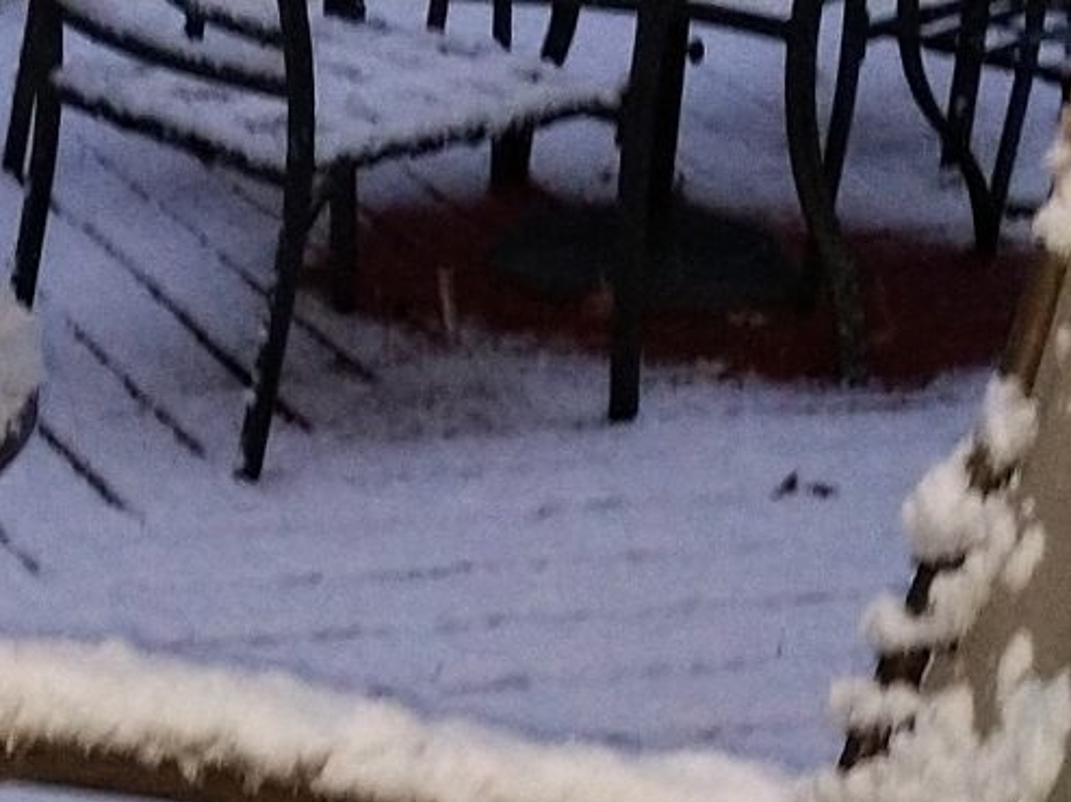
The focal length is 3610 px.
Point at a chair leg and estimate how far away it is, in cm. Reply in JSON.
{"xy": [276, 319], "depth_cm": 432.6}
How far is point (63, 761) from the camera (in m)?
2.255
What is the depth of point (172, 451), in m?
4.497
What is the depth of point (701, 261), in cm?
522.3
